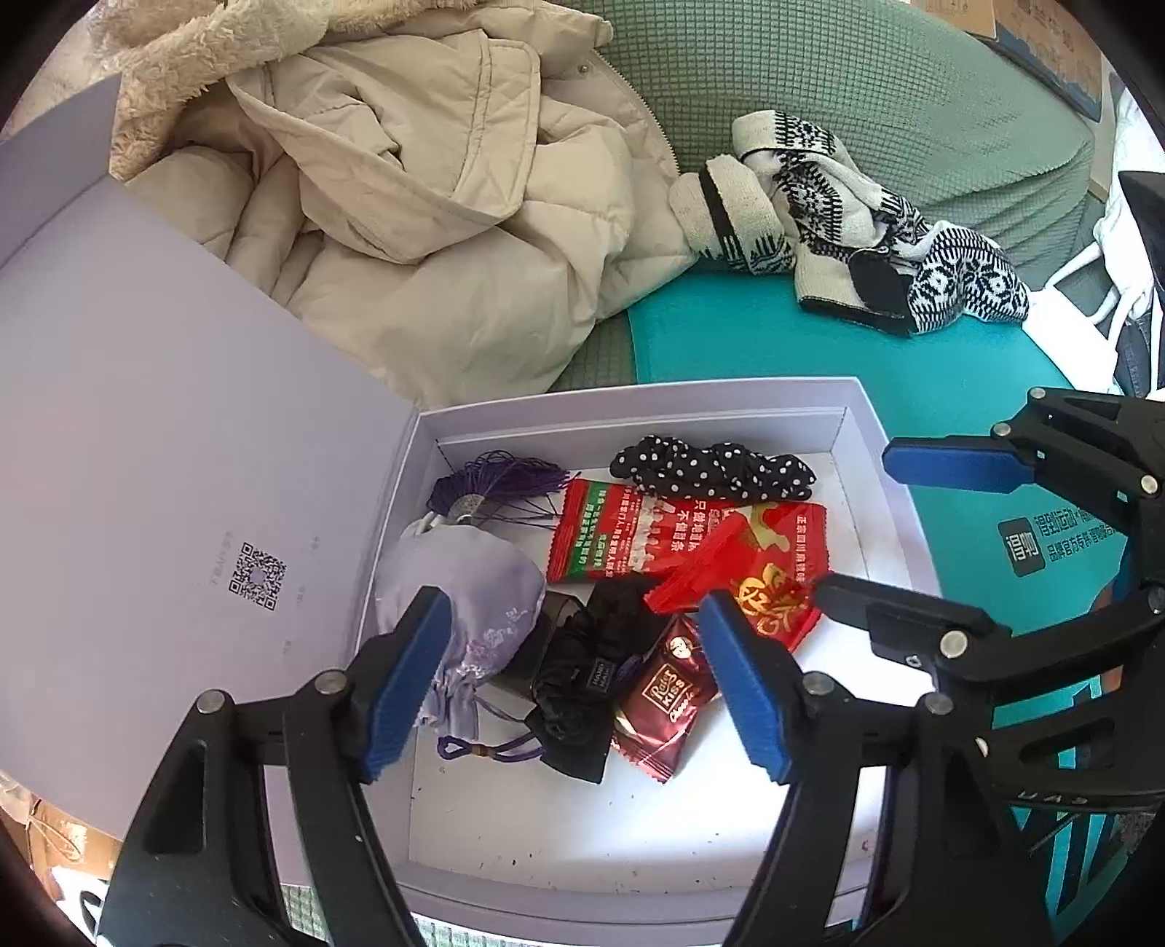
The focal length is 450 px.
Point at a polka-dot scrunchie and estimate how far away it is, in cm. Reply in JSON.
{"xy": [661, 465], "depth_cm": 23.9}
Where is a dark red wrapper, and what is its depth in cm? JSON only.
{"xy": [673, 685], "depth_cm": 18.3}
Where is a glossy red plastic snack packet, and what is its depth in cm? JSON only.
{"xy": [758, 553], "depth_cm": 17.9}
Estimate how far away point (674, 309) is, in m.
0.368
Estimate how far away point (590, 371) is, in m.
0.341
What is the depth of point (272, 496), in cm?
16.1
